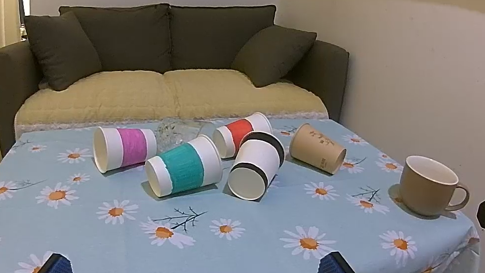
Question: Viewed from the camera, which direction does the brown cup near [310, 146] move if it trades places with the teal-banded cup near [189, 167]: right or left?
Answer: Left

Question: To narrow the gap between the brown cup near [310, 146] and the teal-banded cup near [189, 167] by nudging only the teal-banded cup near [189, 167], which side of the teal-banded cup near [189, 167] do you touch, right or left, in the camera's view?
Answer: Left

